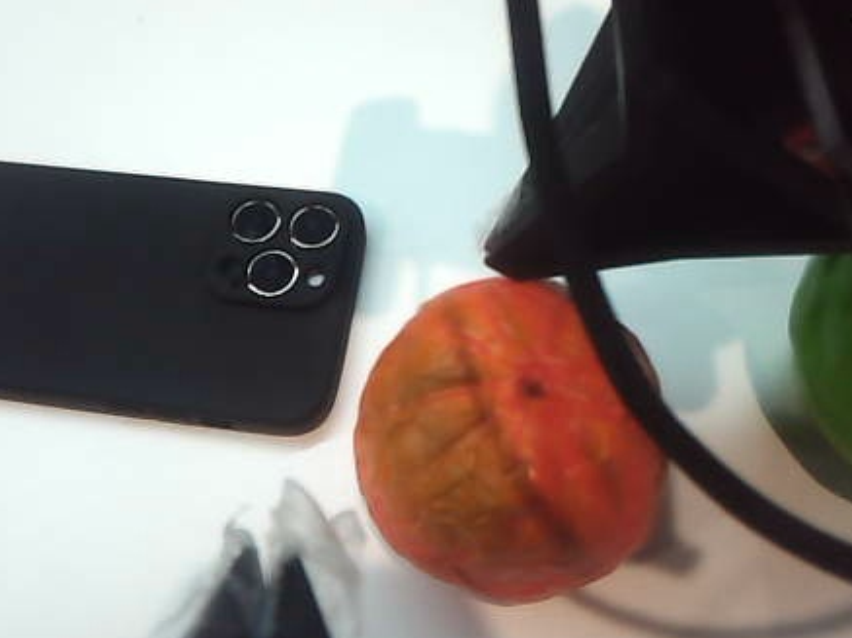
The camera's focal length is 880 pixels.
Pushed sideways the long way to the frame's border, which border does the black phone hit, right or left?
A. left B. right
-> B.
In the camera image, which way should you not move to go from the fruit seen at (511, 475) toward the black phone, right or left?
A. left B. right
-> B.
Would the fruit seen at (511, 475) lead if the fruit seen at (511, 475) and the black phone got reeled in toward the camera together?
A. yes B. no
-> A.
Trimming the picture strip by strip from its top, does the black phone survive longer than the fruit seen at (511, 475)?
A. yes B. no
-> B.
Would the fruit seen at (511, 475) need a longer hook than the black phone to pull it in to the camera?
A. no B. yes
-> A.
